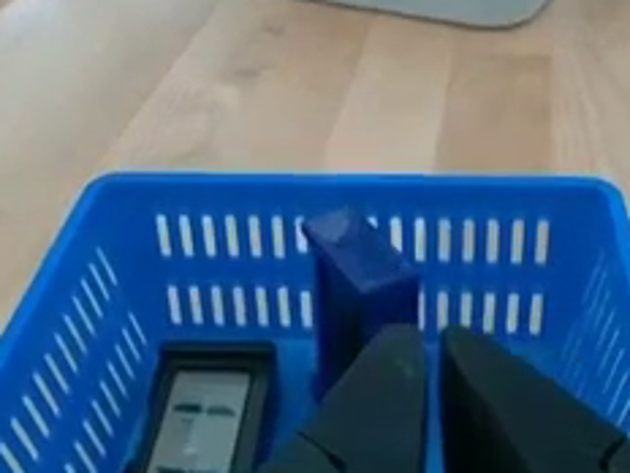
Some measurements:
Range to the spot at <357, 387>? (in centimeters) Answer in a sentence. The photo places the spot at <357, 387> at a depth of 8.6cm.
How far apart, point to point, are the spot at <354, 167> and the spot at <359, 17>? (in centimeters) Answer in a sentence. A string stretched from the spot at <354, 167> to the spot at <359, 17> would measure 15.2cm.
How far does the spot at <628, 178> lie from the point of view of this shot? (in centimeters) Tell me briefly. The depth at the spot at <628, 178> is 34.9cm.
